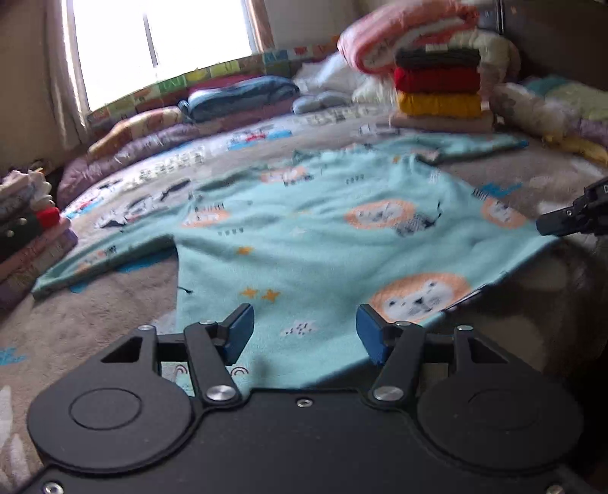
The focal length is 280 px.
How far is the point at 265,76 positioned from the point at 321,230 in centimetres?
141.6

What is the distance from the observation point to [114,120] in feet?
4.377

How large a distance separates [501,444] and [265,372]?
0.130m

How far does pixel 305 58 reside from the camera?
1.590m

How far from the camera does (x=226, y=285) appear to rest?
0.210 metres

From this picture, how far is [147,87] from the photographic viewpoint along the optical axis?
4.378ft

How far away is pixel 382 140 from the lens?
50.8cm

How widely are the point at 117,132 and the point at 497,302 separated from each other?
1.616m

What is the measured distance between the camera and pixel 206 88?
4.782 ft

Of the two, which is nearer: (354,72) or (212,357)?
(212,357)

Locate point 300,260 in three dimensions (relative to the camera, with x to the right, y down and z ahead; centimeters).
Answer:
(-0.5, 1.2, 22.3)

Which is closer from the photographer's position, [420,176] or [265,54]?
[420,176]

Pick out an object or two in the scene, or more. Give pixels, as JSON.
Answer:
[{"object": "window", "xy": [163, 41]}]

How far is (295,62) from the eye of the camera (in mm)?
1585

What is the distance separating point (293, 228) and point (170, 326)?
142mm

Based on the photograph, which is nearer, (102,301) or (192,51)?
(102,301)

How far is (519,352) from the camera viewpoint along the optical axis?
123 mm

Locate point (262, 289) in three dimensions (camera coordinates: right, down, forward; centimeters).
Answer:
(-3.2, 3.2, 20.2)
